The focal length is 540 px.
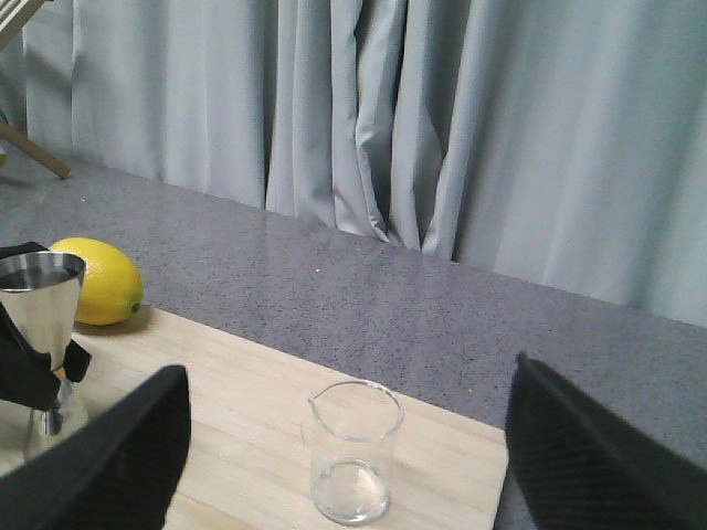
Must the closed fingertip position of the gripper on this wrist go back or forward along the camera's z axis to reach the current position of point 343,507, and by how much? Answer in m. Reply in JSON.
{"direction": "forward", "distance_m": 0.173}

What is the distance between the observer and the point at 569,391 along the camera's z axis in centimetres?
9.7

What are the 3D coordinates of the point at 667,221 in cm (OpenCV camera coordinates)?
(33.6, -3.4, 59.2)

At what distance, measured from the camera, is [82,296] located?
0.405 meters

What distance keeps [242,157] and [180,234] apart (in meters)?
0.165

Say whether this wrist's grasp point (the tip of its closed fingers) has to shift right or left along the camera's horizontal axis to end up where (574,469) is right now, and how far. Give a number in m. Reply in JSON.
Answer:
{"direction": "right", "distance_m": 0.034}

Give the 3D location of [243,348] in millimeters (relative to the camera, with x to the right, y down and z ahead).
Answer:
(-90, 75, 429)

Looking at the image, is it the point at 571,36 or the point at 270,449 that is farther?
the point at 571,36

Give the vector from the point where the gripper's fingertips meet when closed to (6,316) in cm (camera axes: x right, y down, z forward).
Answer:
(-18.1, 0.1, 16.3)

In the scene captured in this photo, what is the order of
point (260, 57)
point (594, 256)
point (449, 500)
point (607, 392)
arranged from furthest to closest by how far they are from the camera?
point (260, 57)
point (594, 256)
point (607, 392)
point (449, 500)

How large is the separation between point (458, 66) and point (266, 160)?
305 mm

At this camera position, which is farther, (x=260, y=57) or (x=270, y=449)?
(x=260, y=57)

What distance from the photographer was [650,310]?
2.046 ft

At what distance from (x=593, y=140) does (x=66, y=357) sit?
52.6cm

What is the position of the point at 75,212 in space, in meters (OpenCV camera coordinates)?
(-0.361, -0.052, 0.698)

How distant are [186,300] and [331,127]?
1.030 feet

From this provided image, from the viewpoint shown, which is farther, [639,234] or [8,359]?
[639,234]

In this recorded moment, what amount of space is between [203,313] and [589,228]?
0.426 meters

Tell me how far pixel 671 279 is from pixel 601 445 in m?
0.613

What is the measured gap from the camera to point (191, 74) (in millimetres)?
788

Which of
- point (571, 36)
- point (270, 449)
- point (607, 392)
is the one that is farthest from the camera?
point (571, 36)

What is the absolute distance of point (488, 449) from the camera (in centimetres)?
35.5

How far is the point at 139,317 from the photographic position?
452 millimetres

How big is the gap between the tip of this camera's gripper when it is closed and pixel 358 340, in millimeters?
377

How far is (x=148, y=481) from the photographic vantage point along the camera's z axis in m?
0.090

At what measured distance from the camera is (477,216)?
68.3 centimetres

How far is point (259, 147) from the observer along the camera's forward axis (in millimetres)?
769
